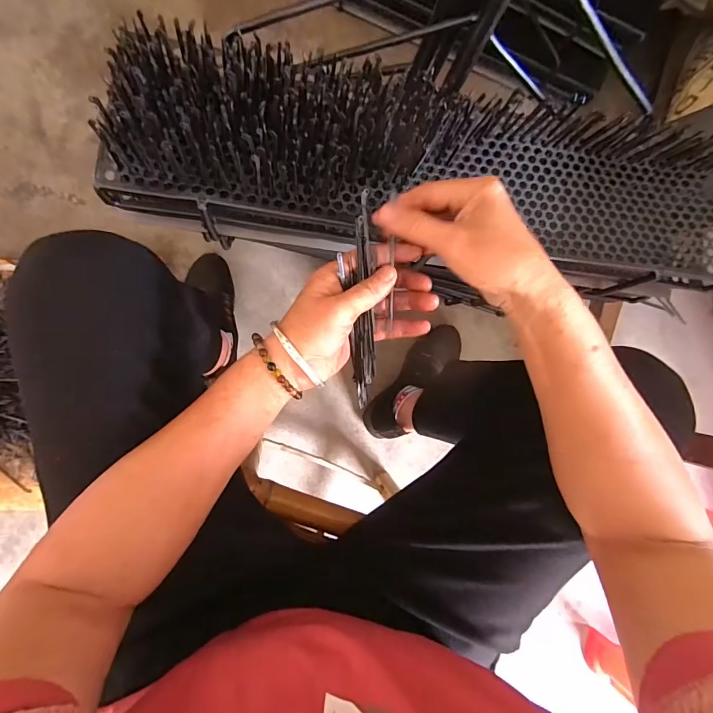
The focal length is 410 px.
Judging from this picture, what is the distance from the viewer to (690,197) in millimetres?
419

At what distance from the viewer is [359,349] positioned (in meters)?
0.328

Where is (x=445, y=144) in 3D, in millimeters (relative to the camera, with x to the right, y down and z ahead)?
(83, -201, 375)

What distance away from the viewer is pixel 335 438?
793mm

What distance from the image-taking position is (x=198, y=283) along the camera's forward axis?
0.695 meters

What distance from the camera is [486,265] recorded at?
27.5cm

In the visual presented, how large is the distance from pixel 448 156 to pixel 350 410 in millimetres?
516

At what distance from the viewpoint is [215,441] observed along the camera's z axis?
0.291m

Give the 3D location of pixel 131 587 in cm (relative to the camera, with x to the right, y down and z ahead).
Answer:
(-15.5, 15.7, 28.2)

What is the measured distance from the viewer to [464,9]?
1.030 feet

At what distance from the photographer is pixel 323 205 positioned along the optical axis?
357 mm

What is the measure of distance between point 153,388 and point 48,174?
2.215 feet

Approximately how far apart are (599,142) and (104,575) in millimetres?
554

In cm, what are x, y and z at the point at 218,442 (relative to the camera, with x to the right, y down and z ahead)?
(-10.0, 6.1, 29.2)

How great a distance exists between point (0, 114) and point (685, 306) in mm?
1401

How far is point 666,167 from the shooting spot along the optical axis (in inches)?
16.48

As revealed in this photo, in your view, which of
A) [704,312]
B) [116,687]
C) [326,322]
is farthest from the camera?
[704,312]

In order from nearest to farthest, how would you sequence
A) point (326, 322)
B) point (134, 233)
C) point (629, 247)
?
point (326, 322)
point (629, 247)
point (134, 233)

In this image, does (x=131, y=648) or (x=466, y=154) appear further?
(x=466, y=154)

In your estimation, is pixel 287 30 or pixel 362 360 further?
pixel 287 30

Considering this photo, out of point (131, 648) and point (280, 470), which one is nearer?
point (131, 648)

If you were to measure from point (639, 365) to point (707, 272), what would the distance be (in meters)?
0.118

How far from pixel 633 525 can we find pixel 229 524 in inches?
13.38
